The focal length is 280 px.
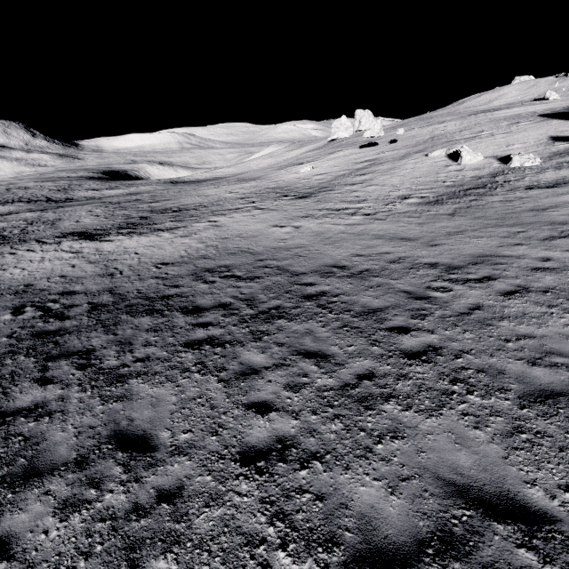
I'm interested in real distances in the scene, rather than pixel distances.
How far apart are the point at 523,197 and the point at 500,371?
14625mm

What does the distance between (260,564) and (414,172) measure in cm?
2952

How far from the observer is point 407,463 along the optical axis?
172 inches

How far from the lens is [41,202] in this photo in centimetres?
5572

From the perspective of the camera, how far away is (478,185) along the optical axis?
63.6 feet

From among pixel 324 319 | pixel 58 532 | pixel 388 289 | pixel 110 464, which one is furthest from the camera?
pixel 388 289

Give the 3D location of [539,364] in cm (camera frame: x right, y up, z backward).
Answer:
(514, -162, -574)

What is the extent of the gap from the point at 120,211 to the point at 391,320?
127 feet

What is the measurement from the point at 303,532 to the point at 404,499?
4.80 ft

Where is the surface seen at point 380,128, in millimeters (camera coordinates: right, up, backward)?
(12694, 20532, -37438)

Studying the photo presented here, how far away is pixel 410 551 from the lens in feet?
11.2

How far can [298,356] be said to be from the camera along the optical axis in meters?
7.07

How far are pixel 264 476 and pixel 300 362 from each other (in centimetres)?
275

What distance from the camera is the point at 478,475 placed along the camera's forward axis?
4086mm

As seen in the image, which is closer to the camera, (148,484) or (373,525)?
(373,525)

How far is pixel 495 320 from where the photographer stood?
23.7 ft

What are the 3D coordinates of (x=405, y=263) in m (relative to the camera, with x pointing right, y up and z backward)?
(4.78, 0.82, -11.20)

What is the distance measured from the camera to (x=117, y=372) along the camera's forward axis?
7.32 metres

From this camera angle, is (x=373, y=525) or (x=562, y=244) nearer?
(x=373, y=525)

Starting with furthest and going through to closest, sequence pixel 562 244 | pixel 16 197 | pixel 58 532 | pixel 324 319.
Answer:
pixel 16 197, pixel 562 244, pixel 324 319, pixel 58 532

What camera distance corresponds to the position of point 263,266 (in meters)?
13.3

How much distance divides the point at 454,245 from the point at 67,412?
1389cm

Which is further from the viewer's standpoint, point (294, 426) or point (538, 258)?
point (538, 258)
